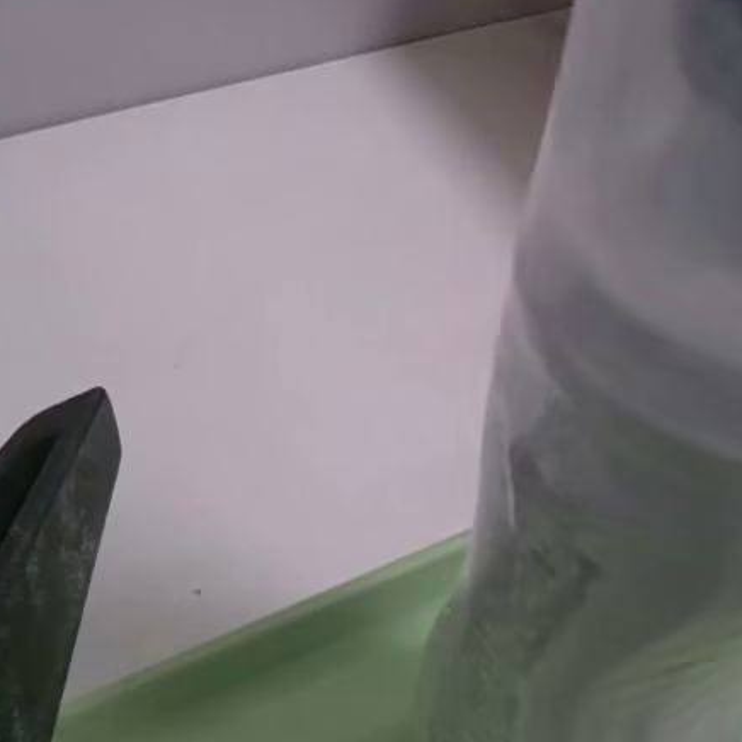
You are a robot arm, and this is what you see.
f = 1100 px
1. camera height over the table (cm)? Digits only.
17.5
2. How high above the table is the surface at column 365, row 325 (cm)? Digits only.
0.0
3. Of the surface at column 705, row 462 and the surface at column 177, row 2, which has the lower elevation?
surface at column 177, row 2
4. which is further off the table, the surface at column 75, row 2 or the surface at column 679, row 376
surface at column 679, row 376
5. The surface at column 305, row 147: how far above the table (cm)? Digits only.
0.0
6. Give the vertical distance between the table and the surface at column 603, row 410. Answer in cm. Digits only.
11.5
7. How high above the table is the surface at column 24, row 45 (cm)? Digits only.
2.6
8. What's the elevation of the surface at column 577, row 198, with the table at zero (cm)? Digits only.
12.8
